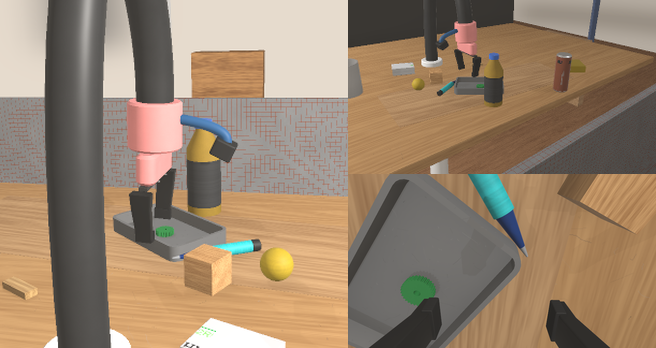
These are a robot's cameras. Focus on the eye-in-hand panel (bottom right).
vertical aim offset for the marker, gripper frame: Up: 76 millimetres.
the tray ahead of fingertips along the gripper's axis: 35 millimetres.
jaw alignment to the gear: Left: 69 millimetres / up: 7 millimetres.
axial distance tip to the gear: 29 millimetres.
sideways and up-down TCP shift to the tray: Left: 57 millimetres / up: 37 millimetres.
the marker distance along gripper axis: 19 millimetres.
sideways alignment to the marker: Right: 4 millimetres.
